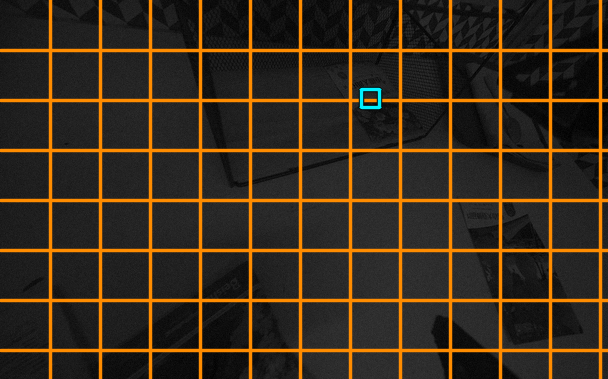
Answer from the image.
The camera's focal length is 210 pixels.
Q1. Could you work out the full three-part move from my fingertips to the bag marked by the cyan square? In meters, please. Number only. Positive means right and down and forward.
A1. (0.084, -0.070, 0.305)

